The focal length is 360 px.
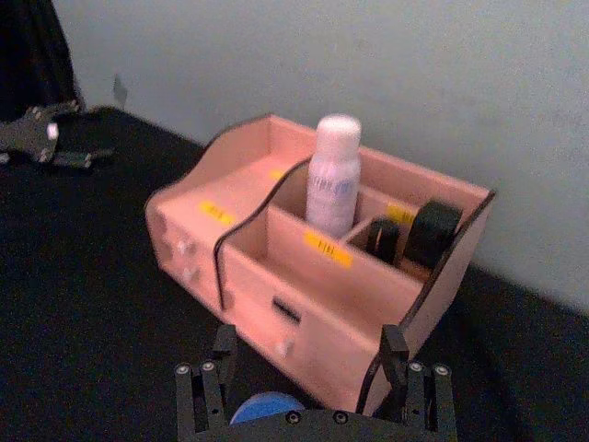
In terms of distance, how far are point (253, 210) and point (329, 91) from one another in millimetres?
208

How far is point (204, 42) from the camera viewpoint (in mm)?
585

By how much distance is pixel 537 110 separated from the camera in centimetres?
34.1

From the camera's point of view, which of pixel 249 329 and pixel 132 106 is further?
pixel 132 106

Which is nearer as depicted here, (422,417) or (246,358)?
(422,417)

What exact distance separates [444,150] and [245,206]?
0.236m

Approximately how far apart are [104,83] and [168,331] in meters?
0.743

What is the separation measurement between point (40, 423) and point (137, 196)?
33.4cm

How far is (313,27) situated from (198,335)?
386mm

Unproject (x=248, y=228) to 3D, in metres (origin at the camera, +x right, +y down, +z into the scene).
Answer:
(-0.041, 0.007, 0.336)

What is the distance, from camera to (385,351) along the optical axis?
15.2 cm

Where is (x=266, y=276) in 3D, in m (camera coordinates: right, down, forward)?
(-0.021, 0.044, 0.290)

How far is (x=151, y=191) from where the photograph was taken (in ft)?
1.850

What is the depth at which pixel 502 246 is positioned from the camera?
16.64 inches

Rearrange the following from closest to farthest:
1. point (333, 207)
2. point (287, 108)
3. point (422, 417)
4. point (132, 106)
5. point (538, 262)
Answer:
point (422, 417) < point (333, 207) < point (538, 262) < point (287, 108) < point (132, 106)

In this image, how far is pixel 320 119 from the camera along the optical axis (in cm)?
50.7

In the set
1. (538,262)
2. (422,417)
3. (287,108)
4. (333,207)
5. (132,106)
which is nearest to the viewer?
(422,417)

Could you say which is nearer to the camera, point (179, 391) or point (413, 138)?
point (179, 391)

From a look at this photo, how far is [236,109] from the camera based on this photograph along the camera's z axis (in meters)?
0.608

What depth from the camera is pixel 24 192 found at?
1.794ft

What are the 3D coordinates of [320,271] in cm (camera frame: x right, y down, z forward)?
(2.6, 4.6, 33.0)

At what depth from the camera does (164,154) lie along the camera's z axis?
2.190ft

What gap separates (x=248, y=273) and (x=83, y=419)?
174 mm
